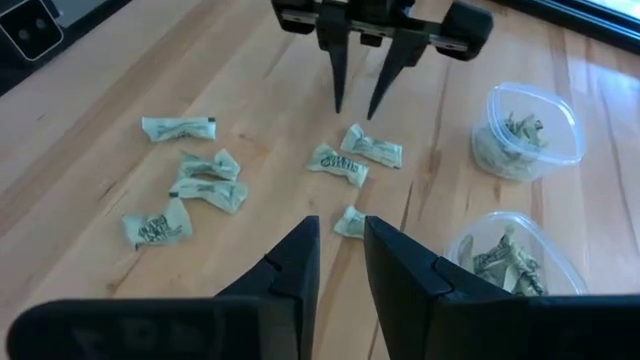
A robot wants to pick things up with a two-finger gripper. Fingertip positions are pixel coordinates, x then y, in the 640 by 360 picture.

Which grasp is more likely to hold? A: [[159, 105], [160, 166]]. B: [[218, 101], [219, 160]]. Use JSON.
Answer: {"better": "A", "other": "slips"}

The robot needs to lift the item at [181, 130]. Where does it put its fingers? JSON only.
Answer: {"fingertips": [[186, 113], [186, 149]]}

